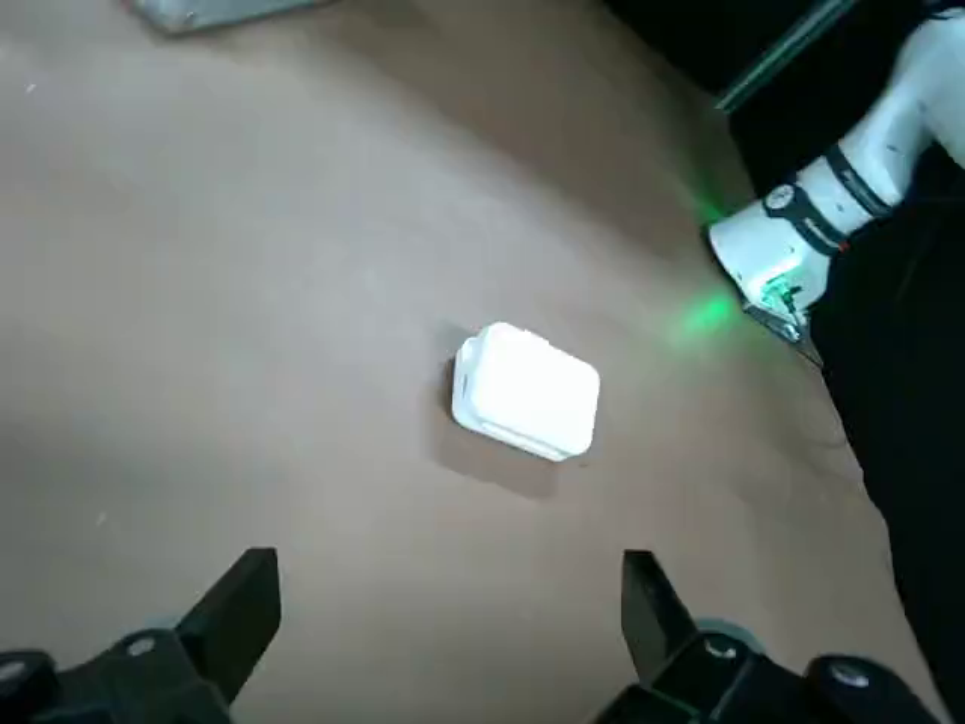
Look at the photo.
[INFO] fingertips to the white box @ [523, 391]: 0.265 metres
